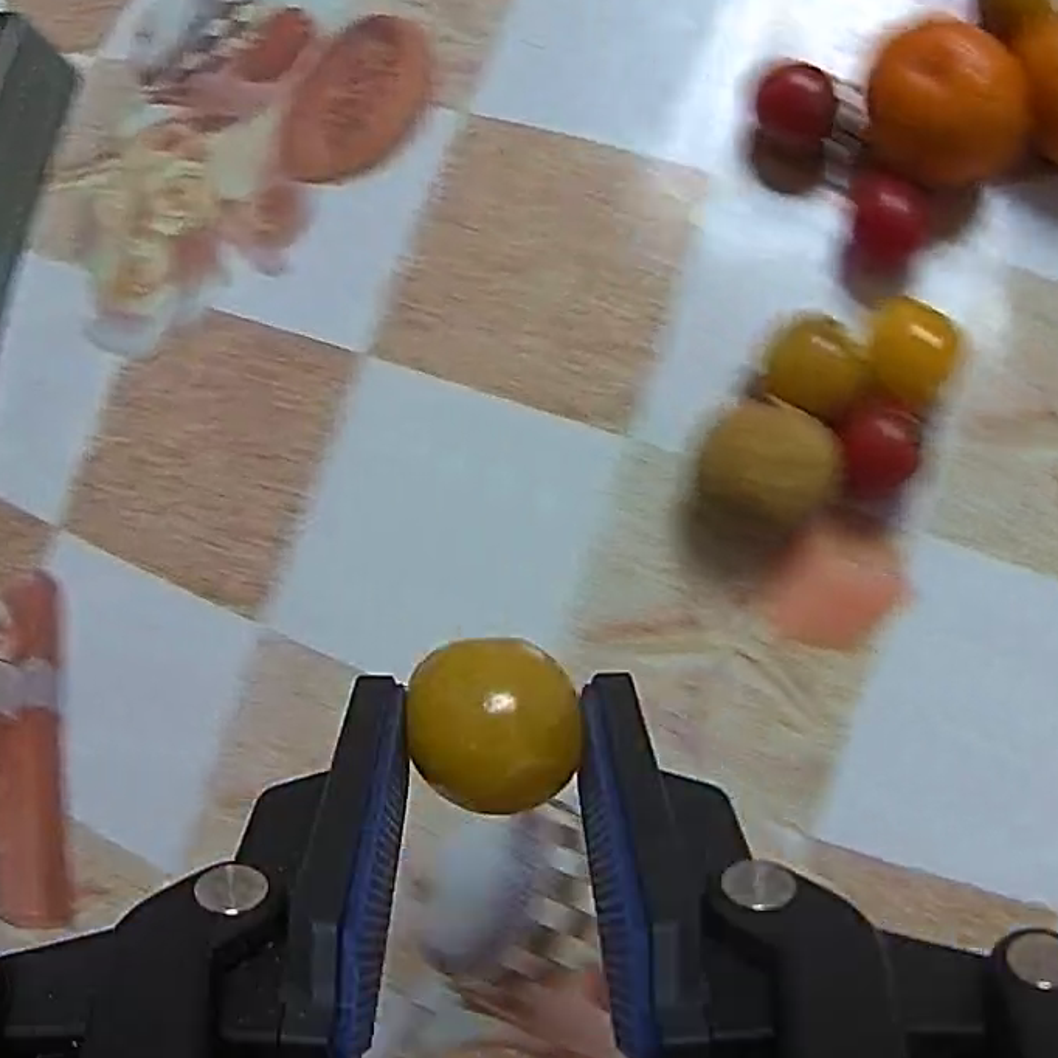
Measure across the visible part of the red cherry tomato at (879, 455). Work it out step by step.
Actual span ≈ 1.9 cm
Edges: (879, 397), (879, 497)
Span in pixels = 497 - 397 = 100 px
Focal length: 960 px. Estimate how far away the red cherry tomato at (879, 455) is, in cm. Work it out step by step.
Distance = focal length × actual span / span in pixels = 960 × 1.9 / 100 = 18.2 cm
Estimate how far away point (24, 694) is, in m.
0.221
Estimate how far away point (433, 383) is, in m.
0.213
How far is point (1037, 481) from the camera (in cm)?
18.0
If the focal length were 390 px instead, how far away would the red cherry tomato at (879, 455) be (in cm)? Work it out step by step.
Distance = focal length × actual span / span in pixels = 390 × 1.9 / 100 = 7.4 cm
